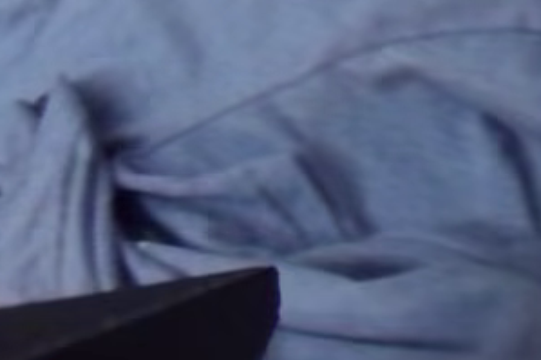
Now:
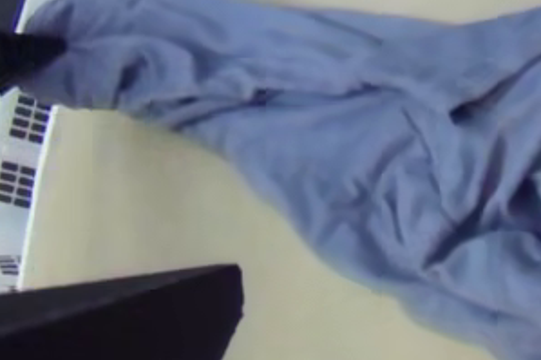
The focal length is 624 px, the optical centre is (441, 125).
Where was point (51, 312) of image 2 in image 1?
on the gripper
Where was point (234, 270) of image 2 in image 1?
on the gripper
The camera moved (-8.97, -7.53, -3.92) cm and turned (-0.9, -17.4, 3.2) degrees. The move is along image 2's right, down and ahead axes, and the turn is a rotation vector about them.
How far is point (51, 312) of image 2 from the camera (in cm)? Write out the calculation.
Match in image 1: it moves with the camera, so can't triangulate
Estimated depth ≈ 5.8 cm
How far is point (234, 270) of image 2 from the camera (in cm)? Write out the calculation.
Match in image 1: it moves with the camera, so can't triangulate
Estimated depth ≈ 10.0 cm
